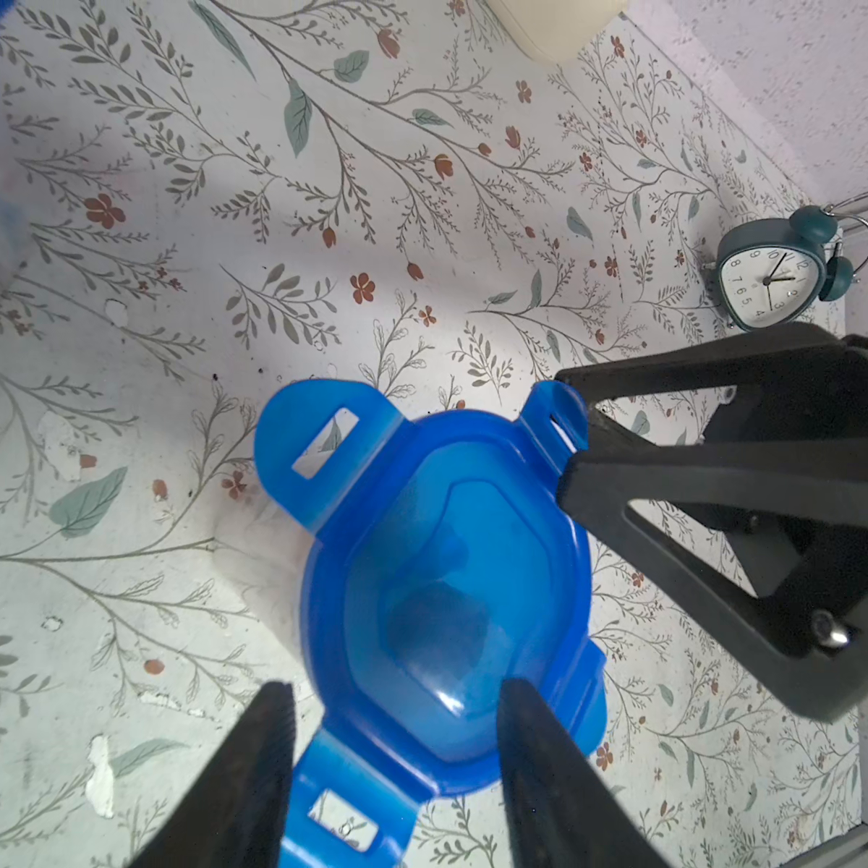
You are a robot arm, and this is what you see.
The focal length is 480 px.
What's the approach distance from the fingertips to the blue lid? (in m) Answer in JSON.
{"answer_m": 0.029}
